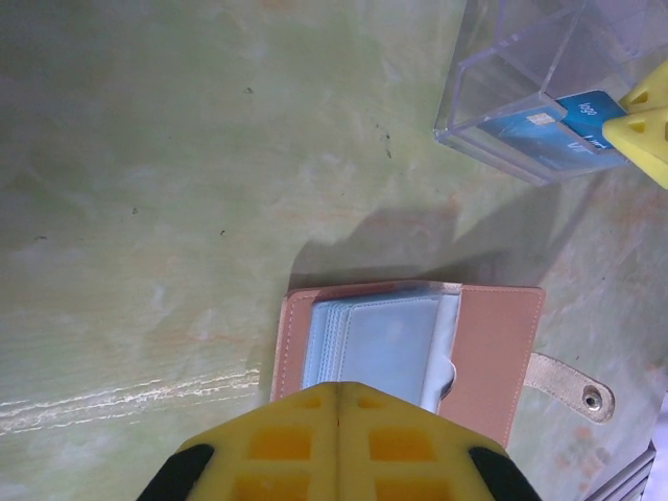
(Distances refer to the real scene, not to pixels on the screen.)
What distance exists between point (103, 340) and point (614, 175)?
1.154 feet

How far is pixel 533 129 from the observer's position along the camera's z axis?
0.634 feet

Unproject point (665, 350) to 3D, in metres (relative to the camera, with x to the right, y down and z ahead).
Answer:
(0.427, 0.129, 0.524)

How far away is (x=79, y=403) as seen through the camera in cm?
12.6

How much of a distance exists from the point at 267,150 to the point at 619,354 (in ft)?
1.459

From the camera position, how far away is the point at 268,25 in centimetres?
13.3

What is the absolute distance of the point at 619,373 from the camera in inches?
17.10

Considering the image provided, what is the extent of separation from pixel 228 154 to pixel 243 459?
99 mm

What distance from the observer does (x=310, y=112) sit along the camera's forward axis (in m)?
0.149

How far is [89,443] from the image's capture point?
130mm

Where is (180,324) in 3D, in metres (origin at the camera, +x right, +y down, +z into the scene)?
(-0.052, 0.025, 0.139)

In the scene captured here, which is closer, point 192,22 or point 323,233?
point 192,22

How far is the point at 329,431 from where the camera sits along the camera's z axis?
0.069m

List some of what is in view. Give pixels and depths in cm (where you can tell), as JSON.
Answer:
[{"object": "blue card", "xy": [548, 130], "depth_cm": 19.2}, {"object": "strap", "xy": [569, 381]}, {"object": "clear tray", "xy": [501, 84]}, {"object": "card holder", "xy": [418, 350], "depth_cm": 19.4}]

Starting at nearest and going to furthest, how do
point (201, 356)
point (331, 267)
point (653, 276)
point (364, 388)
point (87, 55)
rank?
point (364, 388)
point (87, 55)
point (201, 356)
point (331, 267)
point (653, 276)

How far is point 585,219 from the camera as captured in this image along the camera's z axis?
0.300 meters

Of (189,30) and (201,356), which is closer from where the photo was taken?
(189,30)

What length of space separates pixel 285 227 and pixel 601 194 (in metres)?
0.270
